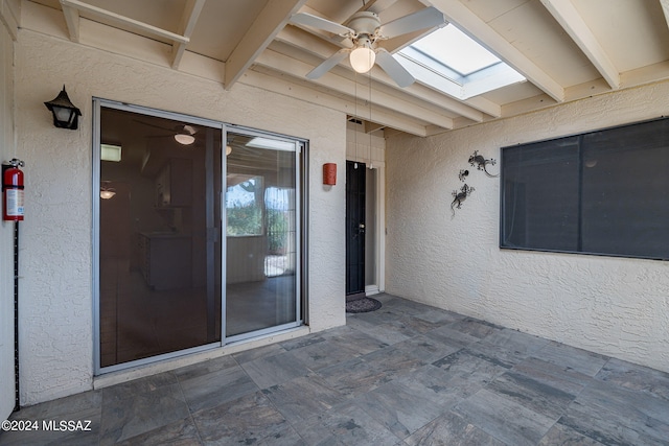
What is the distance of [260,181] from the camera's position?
2980mm

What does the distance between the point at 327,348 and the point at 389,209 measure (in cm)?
277

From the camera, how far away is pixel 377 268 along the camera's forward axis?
5.12 meters

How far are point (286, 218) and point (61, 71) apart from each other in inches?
81.9

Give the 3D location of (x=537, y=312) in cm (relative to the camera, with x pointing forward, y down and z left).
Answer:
(333, 102, -231)

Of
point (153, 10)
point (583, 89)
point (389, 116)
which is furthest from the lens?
point (389, 116)

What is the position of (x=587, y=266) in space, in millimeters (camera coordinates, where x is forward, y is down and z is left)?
(2982, 448, -2584)

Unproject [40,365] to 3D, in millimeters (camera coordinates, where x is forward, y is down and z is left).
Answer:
(2000, 972, 2012)

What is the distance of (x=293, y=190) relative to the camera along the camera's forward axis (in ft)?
10.6

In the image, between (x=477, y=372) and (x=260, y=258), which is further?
(x=260, y=258)

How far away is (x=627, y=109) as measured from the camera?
2.75m

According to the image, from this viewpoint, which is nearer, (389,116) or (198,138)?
(198,138)

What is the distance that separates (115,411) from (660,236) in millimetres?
4520

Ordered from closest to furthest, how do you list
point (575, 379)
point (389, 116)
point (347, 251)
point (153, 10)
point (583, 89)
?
point (153, 10), point (575, 379), point (583, 89), point (389, 116), point (347, 251)

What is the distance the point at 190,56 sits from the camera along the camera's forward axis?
252cm

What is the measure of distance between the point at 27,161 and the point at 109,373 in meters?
1.63

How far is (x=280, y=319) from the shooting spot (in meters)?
3.19

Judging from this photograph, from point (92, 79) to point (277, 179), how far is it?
1.63 meters

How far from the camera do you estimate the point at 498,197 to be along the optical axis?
365 centimetres

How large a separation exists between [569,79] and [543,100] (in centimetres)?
32

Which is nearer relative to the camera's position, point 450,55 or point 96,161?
point 96,161

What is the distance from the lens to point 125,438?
1718mm

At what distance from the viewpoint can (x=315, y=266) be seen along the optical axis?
3.33m
